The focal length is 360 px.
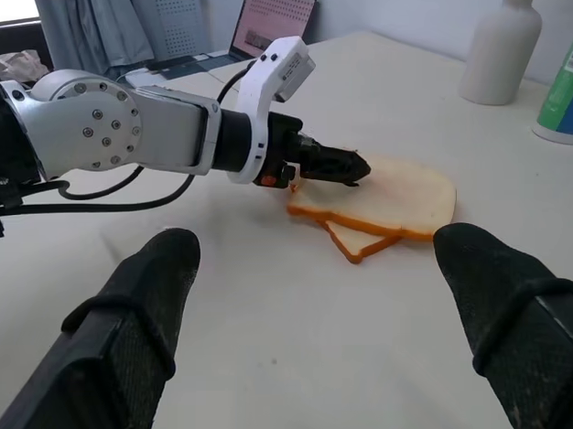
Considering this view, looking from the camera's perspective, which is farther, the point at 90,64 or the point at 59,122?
the point at 90,64

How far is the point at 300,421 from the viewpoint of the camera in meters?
0.196

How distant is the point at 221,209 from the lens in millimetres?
336

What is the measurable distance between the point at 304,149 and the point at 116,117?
0.136 metres

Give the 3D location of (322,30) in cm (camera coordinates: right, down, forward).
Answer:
(8.6, -44.0, 86.7)

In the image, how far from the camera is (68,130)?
209 mm

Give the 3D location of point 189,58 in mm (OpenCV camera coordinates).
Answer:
(-305, -492, 1140)

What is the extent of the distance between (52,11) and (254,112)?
3.744ft

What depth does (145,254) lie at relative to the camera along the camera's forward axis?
0.083 m

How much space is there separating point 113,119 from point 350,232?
0.190 metres

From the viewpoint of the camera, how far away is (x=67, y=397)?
5.4cm

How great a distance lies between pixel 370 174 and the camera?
1.158 feet

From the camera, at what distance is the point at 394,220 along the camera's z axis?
0.304m

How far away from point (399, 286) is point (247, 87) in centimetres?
19.1

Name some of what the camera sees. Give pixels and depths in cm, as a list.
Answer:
- smaller slice (363,241): 28.8 cm

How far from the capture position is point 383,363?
0.221 metres

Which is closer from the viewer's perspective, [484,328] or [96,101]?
[484,328]

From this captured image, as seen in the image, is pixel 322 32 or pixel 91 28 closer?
pixel 322 32
